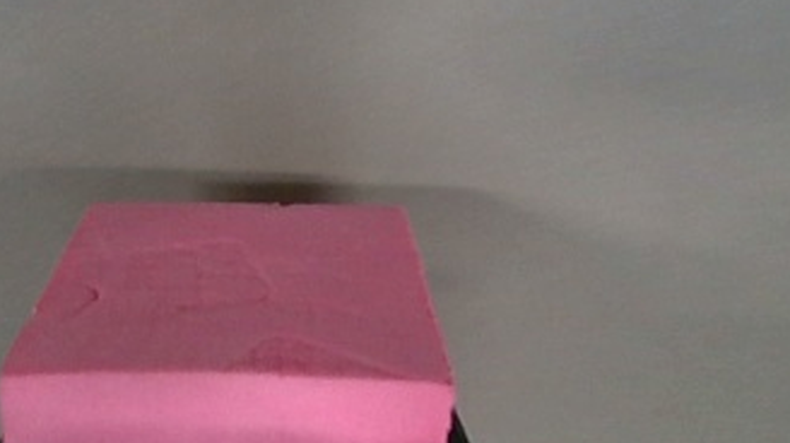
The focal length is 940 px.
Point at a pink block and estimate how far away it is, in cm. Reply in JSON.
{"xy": [227, 388], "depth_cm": 11.5}
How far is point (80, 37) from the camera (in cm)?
19.6
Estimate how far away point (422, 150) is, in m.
0.199
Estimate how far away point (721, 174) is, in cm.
19.6
